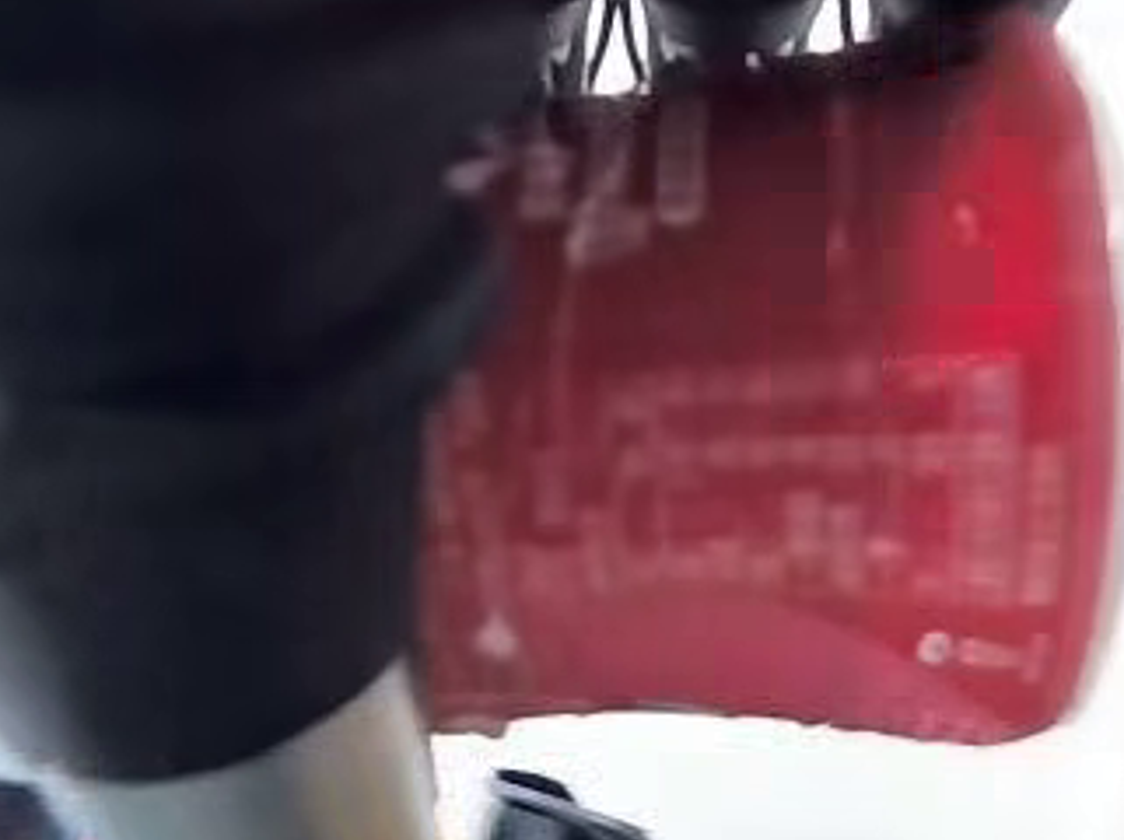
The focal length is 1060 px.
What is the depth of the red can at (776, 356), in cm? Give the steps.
Physical span ≈ 5.6 cm
Edge pixels: (769, 715), (783, 46)
Span in pixels = √((783 − 769)² + (715 − 46)²) = 669 px
Depth = focal length × physical span / span in pixels = 1060 × 5.6 / 669 = 8.9 cm
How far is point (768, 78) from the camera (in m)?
0.086
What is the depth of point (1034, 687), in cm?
8.4
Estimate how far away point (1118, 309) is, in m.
0.078
